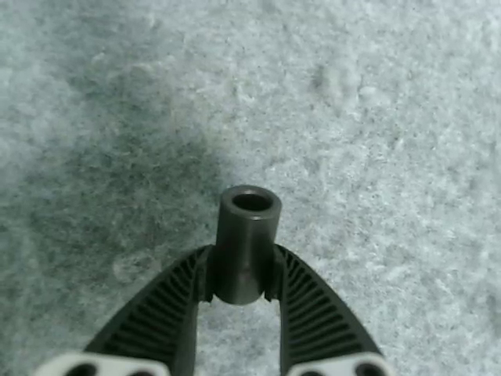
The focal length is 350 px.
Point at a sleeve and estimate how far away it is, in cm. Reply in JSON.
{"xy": [247, 236], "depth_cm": 10.7}
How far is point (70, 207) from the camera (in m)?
0.143
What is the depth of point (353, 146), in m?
0.174
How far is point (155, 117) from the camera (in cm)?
15.8
